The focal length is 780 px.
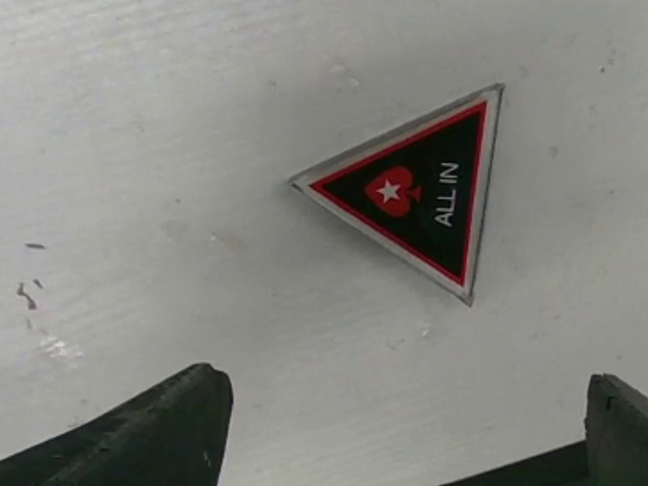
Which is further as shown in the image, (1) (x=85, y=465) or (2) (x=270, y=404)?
(2) (x=270, y=404)

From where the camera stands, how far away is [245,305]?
252 mm

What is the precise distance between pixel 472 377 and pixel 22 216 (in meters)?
0.150

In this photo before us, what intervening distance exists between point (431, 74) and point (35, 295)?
0.137 metres

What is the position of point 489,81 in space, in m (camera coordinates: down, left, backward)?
(-0.049, -0.051, -0.238)

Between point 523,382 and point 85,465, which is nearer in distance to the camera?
point 85,465

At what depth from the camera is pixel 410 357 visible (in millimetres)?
259

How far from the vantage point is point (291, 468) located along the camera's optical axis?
267 mm

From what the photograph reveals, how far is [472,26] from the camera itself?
9.20 inches

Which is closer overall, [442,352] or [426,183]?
[426,183]

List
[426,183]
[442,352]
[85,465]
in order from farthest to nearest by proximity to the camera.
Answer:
1. [442,352]
2. [426,183]
3. [85,465]

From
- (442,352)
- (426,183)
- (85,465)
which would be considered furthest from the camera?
(442,352)

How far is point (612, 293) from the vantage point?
0.258 metres

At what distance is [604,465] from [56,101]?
0.181m

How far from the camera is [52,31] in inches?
9.02

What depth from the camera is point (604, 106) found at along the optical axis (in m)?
0.241

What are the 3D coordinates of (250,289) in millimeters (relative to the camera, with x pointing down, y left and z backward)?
(15, 22, -251)

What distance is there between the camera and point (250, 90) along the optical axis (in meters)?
0.235

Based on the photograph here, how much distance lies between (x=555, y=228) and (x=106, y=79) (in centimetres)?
14.4

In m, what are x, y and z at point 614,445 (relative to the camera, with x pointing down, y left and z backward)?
(0.032, -0.046, -0.117)

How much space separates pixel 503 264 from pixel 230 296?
0.089m

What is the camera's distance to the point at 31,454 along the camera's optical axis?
10.3 cm

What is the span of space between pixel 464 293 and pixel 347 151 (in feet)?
0.192
